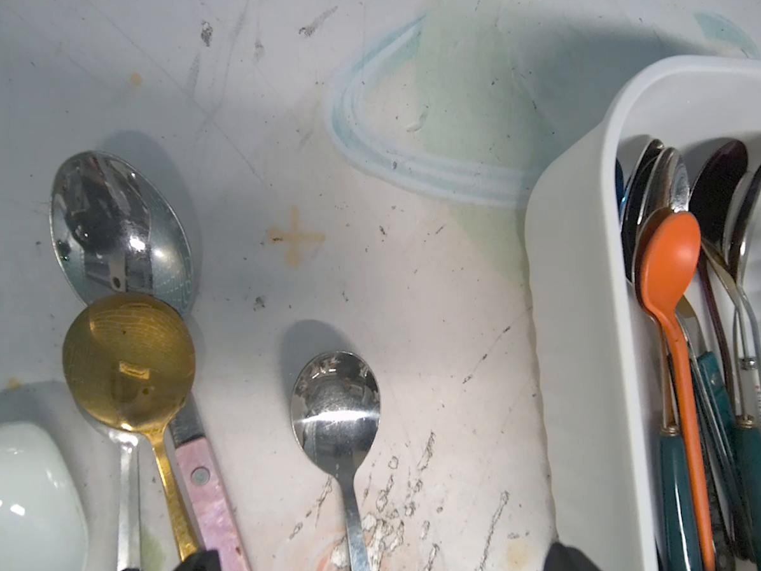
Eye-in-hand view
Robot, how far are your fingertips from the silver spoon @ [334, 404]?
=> 7.1 cm.
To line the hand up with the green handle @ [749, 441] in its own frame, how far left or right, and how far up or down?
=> The sideways and vertical offset from the gripper's axis to the green handle @ [749, 441] is 18.4 cm to the right and 6.4 cm down.
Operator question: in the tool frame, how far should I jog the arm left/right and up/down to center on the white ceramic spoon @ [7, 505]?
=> Go 12.2 cm to the left and 2.7 cm down.
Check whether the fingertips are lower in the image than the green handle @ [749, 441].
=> Yes.
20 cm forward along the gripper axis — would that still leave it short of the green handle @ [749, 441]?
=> no
